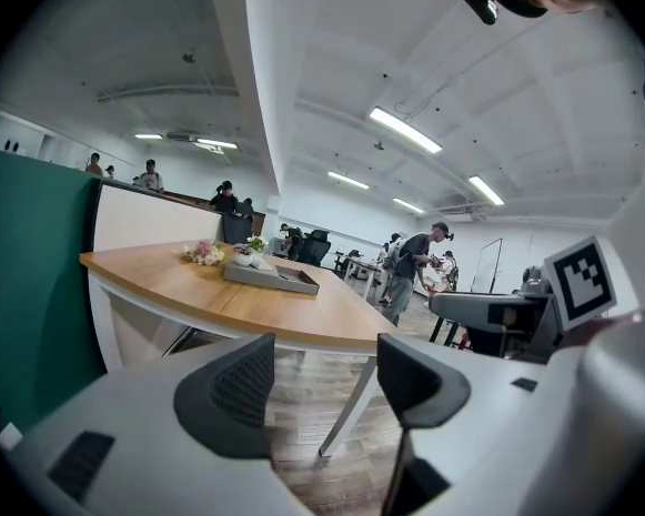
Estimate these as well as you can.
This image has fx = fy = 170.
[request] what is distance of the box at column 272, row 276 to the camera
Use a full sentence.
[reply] From the viewpoint of this photo, the box at column 272, row 276 is 0.55 metres away.
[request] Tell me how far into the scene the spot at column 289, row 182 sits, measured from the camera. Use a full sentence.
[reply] The camera sees the spot at column 289, row 182 at a depth of 5.07 metres.
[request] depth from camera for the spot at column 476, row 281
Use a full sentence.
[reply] The distance from the camera to the spot at column 476, row 281 is 2.54 metres.
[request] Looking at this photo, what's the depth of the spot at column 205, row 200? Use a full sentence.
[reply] Along the camera's viewing axis, the spot at column 205, row 200 is 4.40 metres out.
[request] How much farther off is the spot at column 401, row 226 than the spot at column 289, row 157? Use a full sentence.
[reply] The front-to-back separation from the spot at column 289, row 157 back to the spot at column 401, row 226 is 1.38 metres.
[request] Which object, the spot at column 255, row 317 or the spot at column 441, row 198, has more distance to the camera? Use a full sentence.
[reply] Looking at the spot at column 255, row 317 and the spot at column 441, row 198, the one further back is the spot at column 441, row 198.
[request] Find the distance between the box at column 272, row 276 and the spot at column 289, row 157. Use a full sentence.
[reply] The distance from the box at column 272, row 276 to the spot at column 289, row 157 is 4.91 metres.
